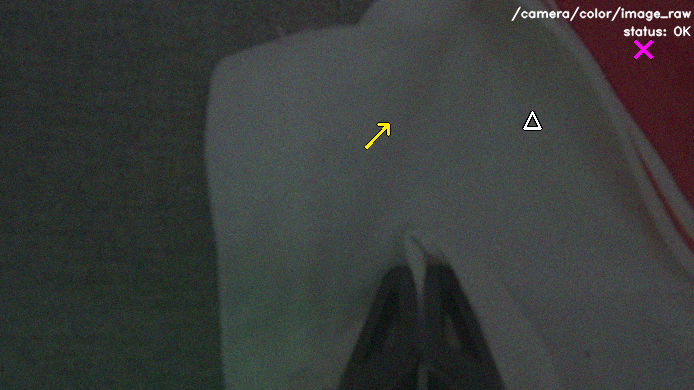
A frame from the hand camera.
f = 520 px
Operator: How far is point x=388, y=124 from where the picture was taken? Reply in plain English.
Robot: Maybe 90 mm.
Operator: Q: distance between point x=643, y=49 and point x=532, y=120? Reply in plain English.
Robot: 34 mm
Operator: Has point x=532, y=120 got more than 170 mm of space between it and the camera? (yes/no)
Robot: No.
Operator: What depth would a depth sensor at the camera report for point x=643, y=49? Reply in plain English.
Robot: Roughly 106 mm.
